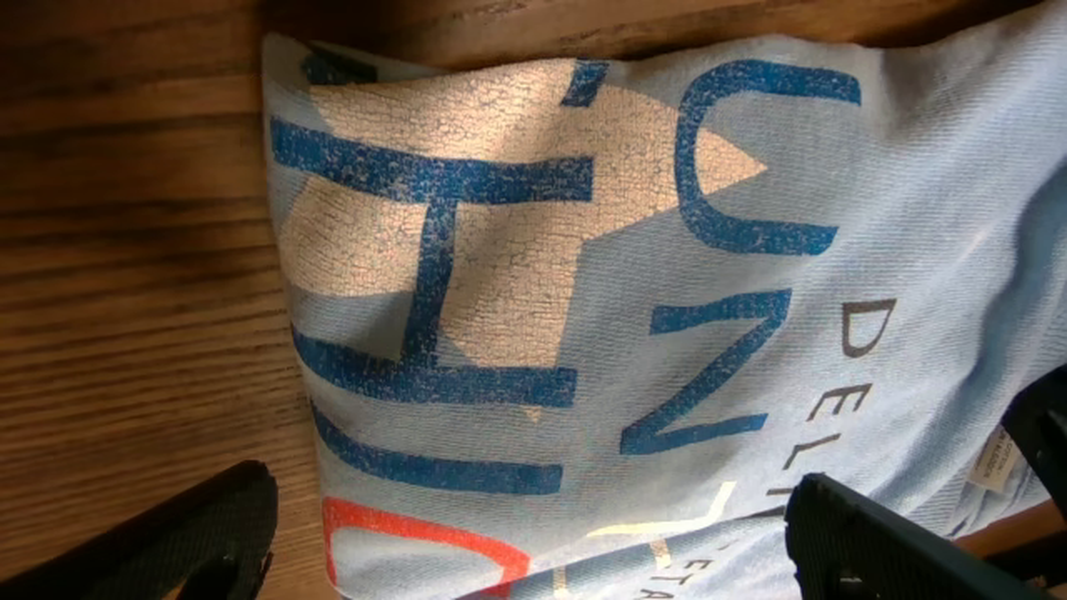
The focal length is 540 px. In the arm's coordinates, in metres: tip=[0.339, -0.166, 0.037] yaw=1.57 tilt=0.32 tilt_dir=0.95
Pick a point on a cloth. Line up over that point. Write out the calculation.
Cloth: at (676, 274)
Going straight down, the gripper lands at: (526, 477)
Offset right in the picture ~ 0.025 m
Offset up in the picture ~ 0.038 m
Picture right, in the arm's axes = (cos(yaw), sin(yaw)) = (cos(1.57), sin(1.57)) = (0.001, 1.000)
Picture up, in the arm's axes = (-sin(yaw), cos(yaw)) = (-1.000, 0.001)
Move = offset right * picture right + offset up * picture up = 0.025 * (0.001, 1.000) + 0.038 * (-1.000, 0.001) = (-0.038, 0.025) m
New position = tip + move = (0.339, -0.166) + (-0.038, 0.025) = (0.301, -0.141) m
Distance to move = sqrt((-0.038)**2 + 0.025**2) = 0.045 m
Lined up before moving (within 0.02 m)? 0.045 >= 0.02, so no
